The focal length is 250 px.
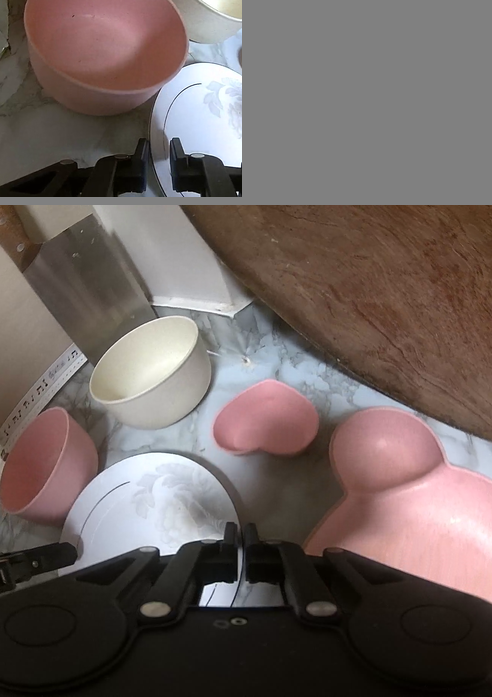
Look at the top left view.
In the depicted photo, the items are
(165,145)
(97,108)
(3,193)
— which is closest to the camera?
(3,193)

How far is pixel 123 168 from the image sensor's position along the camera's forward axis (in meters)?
0.10

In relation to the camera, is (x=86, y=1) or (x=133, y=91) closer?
(x=133, y=91)

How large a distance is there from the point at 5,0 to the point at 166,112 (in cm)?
14.6

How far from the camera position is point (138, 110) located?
0.645ft

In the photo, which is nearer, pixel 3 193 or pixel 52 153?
pixel 3 193

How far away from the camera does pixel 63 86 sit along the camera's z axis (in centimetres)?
13.8

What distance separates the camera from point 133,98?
0.14m

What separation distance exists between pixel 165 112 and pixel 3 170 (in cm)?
12.7

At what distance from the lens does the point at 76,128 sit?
6.93 inches

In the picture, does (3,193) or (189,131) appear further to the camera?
(189,131)

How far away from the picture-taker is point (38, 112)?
17.2 cm

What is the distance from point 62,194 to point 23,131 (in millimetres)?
100

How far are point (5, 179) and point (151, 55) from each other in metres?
0.15

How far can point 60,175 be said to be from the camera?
0.282ft

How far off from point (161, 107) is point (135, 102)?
0.139 ft

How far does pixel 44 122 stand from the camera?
6.72 inches

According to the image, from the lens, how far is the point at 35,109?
173 millimetres

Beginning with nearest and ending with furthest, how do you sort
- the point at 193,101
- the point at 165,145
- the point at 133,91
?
the point at 133,91 < the point at 165,145 < the point at 193,101

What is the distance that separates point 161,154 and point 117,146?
3.2 centimetres

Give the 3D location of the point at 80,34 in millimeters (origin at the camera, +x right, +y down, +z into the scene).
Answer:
(-35, -54, 205)

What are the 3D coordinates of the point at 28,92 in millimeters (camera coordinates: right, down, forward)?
(-70, -3, 176)

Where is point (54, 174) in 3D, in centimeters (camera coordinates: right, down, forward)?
(-2.6, 2.9, 8.8)
